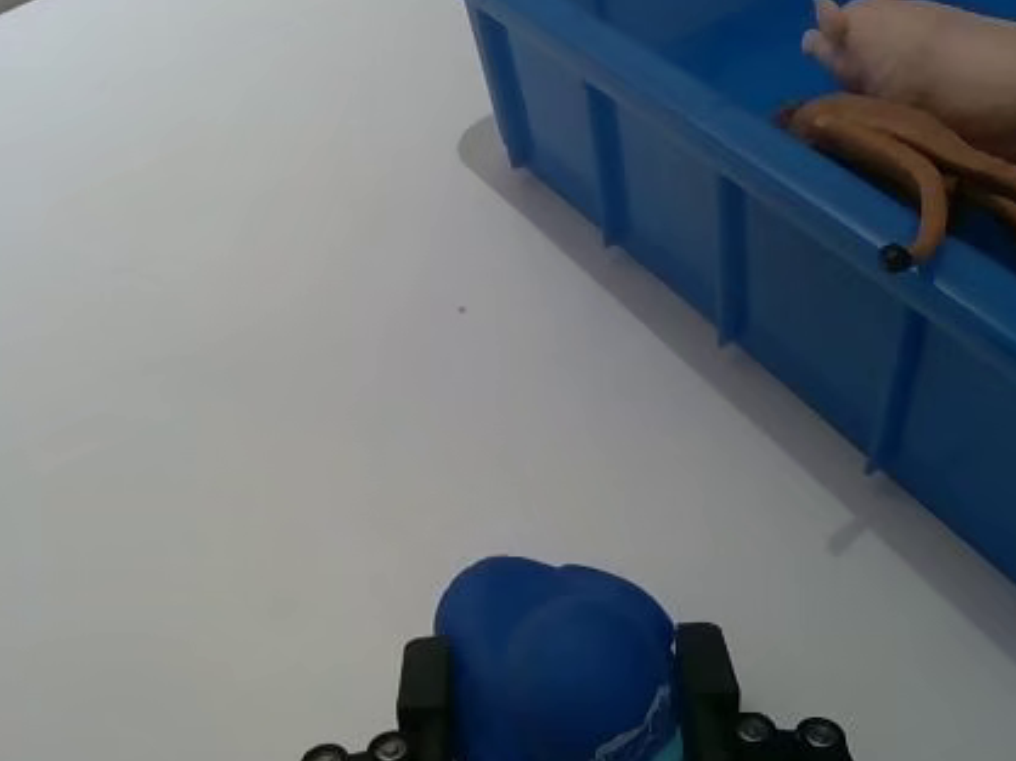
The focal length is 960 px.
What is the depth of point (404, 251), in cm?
27.5
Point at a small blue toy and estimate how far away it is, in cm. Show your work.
Pixel: (557, 689)
Opposite edges: (454, 710), (677, 692)
Apparent span = √((677 − 454)² + (710 − 692)²) = 224 px
Real span ≈ 3.8 cm
Depth = focal length × real span ÷ apparent span = 960 × 3.8 ÷ 224 = 16.3 cm
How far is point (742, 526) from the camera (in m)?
0.200
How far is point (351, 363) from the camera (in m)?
0.251
